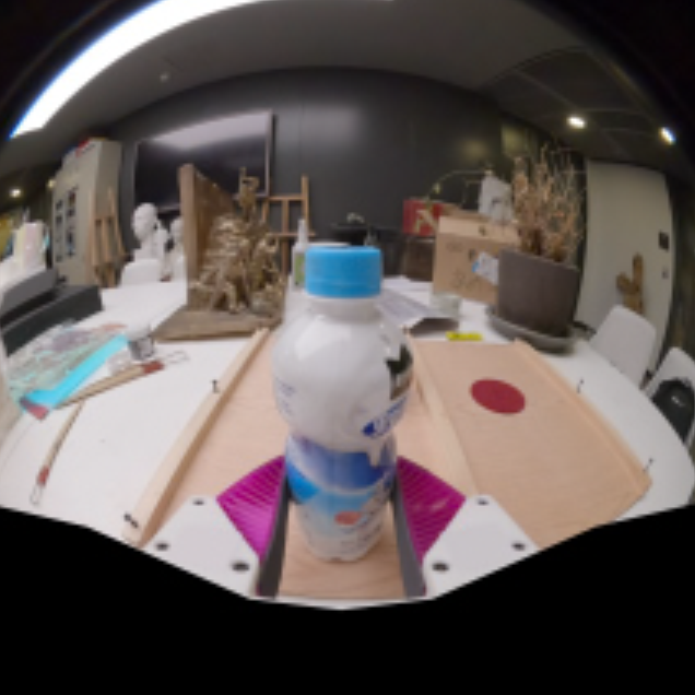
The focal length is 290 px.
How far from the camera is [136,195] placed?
1.89m

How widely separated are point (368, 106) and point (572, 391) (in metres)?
2.74

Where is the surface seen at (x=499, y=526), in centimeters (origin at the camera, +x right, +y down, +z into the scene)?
(5.4, 6.3, 7.5)

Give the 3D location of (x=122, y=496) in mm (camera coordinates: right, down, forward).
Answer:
(-220, 147, 182)

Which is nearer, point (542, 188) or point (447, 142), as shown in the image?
point (542, 188)

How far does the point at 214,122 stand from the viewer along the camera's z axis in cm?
174.4

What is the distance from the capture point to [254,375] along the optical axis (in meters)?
0.41

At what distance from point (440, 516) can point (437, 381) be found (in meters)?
0.34

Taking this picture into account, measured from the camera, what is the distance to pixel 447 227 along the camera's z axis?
0.85 metres

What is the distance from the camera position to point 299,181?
2.16 m

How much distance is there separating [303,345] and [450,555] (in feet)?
0.28

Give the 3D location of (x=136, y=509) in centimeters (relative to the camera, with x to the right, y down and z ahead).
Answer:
(-17.8, 13.8, 15.9)

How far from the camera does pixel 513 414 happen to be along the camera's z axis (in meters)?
0.34

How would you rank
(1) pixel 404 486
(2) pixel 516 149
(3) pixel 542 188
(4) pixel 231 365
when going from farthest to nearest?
1. (2) pixel 516 149
2. (3) pixel 542 188
3. (4) pixel 231 365
4. (1) pixel 404 486

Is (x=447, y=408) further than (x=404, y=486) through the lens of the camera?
Yes

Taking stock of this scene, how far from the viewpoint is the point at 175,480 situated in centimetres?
21.0

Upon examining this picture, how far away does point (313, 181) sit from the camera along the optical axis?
85.48 inches

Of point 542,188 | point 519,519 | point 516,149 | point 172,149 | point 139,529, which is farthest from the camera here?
point 516,149

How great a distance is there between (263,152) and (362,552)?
2646mm

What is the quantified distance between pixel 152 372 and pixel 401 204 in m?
2.46

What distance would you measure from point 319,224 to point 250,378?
2.23m

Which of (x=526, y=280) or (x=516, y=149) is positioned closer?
(x=526, y=280)

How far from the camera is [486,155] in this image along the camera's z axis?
212.7 centimetres
